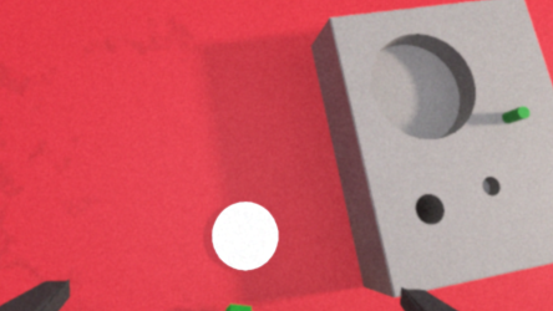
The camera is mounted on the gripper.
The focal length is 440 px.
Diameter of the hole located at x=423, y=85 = 0.04 meters
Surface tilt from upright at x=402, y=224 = 90 degrees
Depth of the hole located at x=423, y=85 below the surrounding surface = 0.01 meters
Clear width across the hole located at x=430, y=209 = 0.01 meters
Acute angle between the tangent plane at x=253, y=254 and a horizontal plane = 0 degrees
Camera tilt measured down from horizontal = 76 degrees
